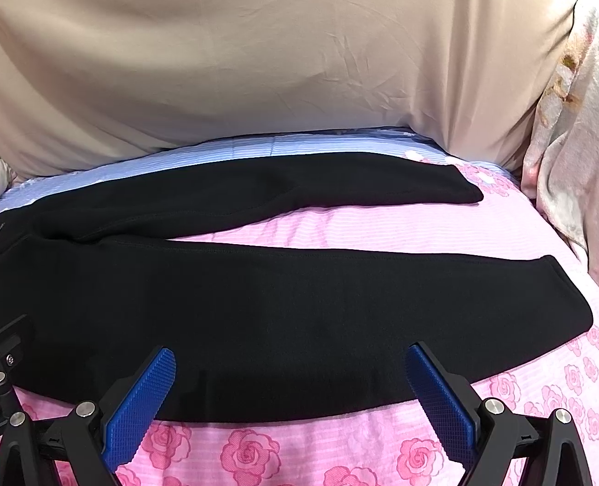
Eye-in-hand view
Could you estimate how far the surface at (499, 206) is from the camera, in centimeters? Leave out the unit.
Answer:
39
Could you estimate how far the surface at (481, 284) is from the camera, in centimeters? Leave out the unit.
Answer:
25
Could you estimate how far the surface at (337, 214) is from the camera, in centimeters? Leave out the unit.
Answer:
35
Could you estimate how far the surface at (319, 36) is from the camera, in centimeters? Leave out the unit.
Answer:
38
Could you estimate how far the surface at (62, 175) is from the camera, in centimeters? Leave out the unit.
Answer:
67
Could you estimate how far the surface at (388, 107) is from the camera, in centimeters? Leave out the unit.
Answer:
48
